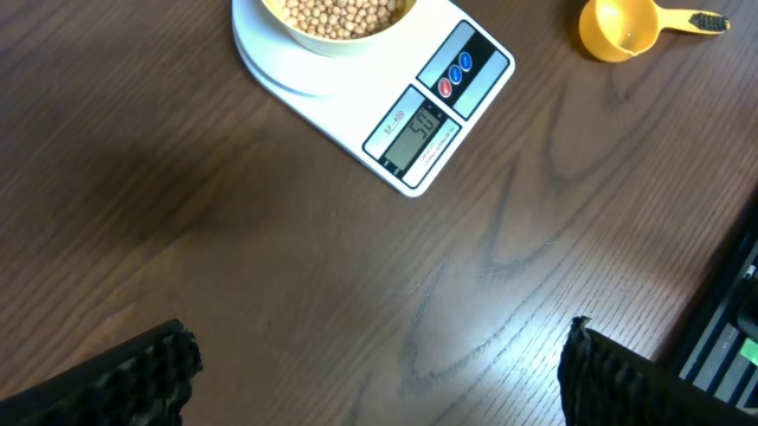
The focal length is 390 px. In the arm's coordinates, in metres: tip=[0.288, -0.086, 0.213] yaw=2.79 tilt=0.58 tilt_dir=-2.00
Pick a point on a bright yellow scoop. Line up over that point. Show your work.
Bright yellow scoop: pixel (622, 24)
Going straight down, the gripper lands at: (365, 287)
Gap right in the image ≈ 0.223 m
Gap up in the image ≈ 0.232 m
Image right, in the arm's axes = (cos(yaw), sin(yaw)) = (cos(2.79), sin(2.79)) = (-0.939, 0.344)
Image up, in the arm's axes = (-sin(yaw), cos(yaw)) = (-0.344, -0.939)
Move = gap right × image right + gap up × image up = 0.223 × (-0.939, 0.344) + 0.232 × (-0.344, -0.939) = (-0.289, -0.141) m
New position = tip + move = (0.288, -0.086) + (-0.289, -0.141) = (-0.001, -0.227) m
Length of the move = √((-0.289)² + (-0.141)²) = 0.322 m
Already lined up (within 0.02 m)? 0.322 ≥ 0.02, so no
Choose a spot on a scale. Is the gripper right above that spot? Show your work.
Scale: pixel (396, 99)
Going straight down, the gripper lands at: (365, 287)
Gap right in the image ≈ 0.022 m
Gap up in the image ≈ 0.150 m
Image right, in the arm's axes = (cos(yaw), sin(yaw)) = (cos(2.79), sin(2.79)) = (-0.939, 0.344)
Image up, in the arm's axes = (-sin(yaw), cos(yaw)) = (-0.344, -0.939)
Move = gap right × image right + gap up × image up = 0.022 × (-0.939, 0.344) + 0.150 × (-0.344, -0.939) = (-0.072, -0.133) m
New position = tip + move = (0.288, -0.086) + (-0.072, -0.133) = (0.216, -0.219) m
Length of the move = √((-0.072)² + (-0.133)²) = 0.151 m
Lined up (within 0.02 m)? 0.151 ≥ 0.02, so no
